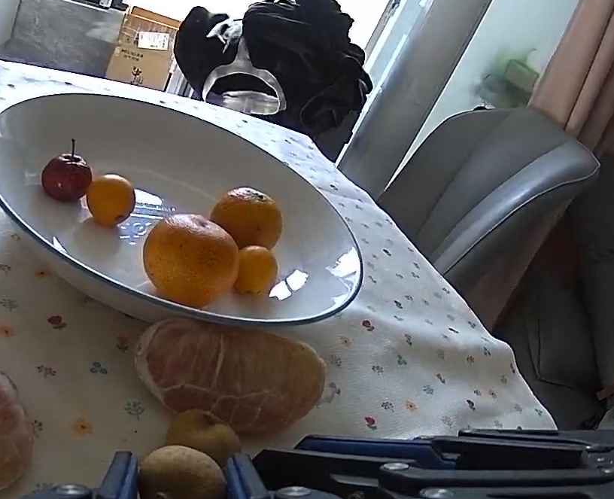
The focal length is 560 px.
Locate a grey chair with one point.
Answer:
(485,193)

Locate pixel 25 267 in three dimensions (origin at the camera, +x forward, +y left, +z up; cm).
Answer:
(22.9, 12.5, -0.6)

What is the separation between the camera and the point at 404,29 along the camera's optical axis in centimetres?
150.1

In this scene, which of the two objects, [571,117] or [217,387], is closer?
[217,387]

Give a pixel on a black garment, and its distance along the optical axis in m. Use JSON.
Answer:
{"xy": [290, 43], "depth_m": 1.181}

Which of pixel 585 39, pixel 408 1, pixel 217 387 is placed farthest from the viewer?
pixel 408 1

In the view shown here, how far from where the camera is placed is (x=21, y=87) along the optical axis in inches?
15.32

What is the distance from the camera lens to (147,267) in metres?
0.238

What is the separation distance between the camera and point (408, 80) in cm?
132.0

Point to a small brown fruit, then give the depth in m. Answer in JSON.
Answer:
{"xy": [182, 488], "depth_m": 0.126}

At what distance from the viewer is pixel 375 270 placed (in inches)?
15.69

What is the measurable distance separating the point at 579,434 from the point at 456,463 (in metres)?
0.060

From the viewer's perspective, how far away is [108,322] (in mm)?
228

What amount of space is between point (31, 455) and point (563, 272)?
1.479 metres

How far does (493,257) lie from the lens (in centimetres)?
100.4

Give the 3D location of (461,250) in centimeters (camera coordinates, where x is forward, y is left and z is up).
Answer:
(98.7, -28.0, 0.5)

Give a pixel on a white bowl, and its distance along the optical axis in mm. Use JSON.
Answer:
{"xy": [192, 148], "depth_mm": 360}

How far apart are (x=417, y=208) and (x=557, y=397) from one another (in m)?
0.569

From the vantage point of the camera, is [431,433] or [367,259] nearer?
[431,433]

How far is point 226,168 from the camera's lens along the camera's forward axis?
364mm

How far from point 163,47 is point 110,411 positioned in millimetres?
2375
